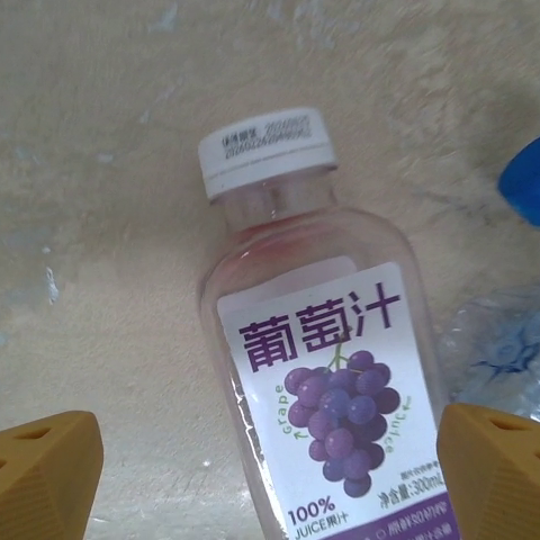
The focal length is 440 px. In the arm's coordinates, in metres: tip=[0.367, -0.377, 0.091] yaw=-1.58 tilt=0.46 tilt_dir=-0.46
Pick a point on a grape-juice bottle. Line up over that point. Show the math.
Grape-juice bottle: pixel (315, 317)
Spot straight below the gripper: (244, 387)
Gap right in the image ≈ 0.019 m
Gap up in the image ≈ 0.019 m
Image right, in the arm's axes = (cos(yaw), sin(yaw)) = (cos(-1.58), sin(-1.58)) = (-0.009, -1.000)
Image up, in the arm's axes = (-sin(yaw), cos(yaw)) = (1.000, -0.009)
Move = gap right × image right + gap up × image up = 0.019 × (-0.009, -1.000) + 0.019 × (1.000, -0.009) = (0.019, -0.019) m
Target = tip + move = (0.367, -0.377) + (0.019, -0.019) = (0.386, -0.396) m
Length of the move = √(0.019² + (-0.019)²) = 0.027 m
Already lined up (within 0.02 m)? 0.027 ≥ 0.02, so no
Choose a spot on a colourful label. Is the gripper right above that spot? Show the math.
Colourful label: pixel (325, 354)
Spot straight below the gripper: (244, 387)
Gap right in the image ≈ 0.023 m
Gap up in the image ≈ 0.008 m
Image right, in the arm's axes = (cos(yaw), sin(yaw)) = (cos(-1.58), sin(-1.58)) = (-0.009, -1.000)
Image up, in the arm's axes = (-sin(yaw), cos(yaw)) = (1.000, -0.009)
Move = gap right × image right + gap up × image up = 0.023 × (-0.009, -1.000) + 0.008 × (1.000, -0.009) = (0.008, -0.023) m
Target = tip + move = (0.367, -0.377) + (0.008, -0.023) = (0.375, -0.400) m
Length of the move = √(0.008² + (-0.023)²) = 0.024 m
Lined up (within 0.02 m)? 0.024 ≥ 0.02, so no
